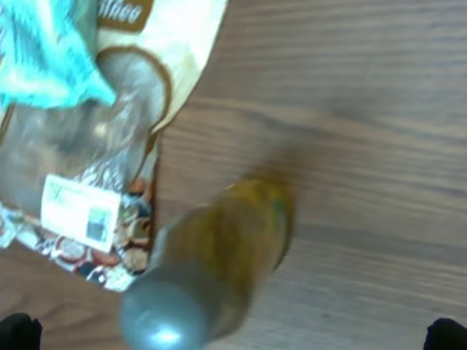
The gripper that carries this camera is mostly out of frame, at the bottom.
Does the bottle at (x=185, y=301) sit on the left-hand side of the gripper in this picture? yes
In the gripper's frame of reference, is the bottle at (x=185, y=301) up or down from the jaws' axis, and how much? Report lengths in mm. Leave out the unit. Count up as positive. -26
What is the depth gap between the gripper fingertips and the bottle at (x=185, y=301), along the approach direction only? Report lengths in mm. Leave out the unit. 43
